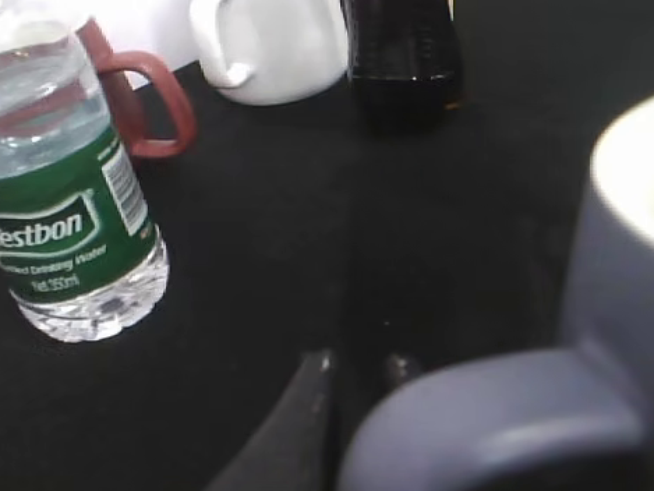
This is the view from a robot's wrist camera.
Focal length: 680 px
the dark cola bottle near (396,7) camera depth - 32.8 centimeters
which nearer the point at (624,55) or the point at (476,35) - the point at (624,55)
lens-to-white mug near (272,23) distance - 39.6 centimeters
